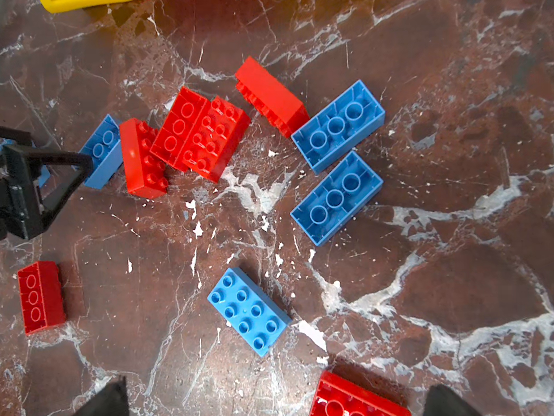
how far in front of the tool tip is the blue brick @ 350,118, along the approach
(in mm)
=> 174
Seen from my wrist camera, is the blue brick @ 350,118 above or below my line, and how far in mm?
=> 52 up
How far left or right should I steer the arm to line up with the blue brick @ 350,118 in mm?
=> 57 to the right
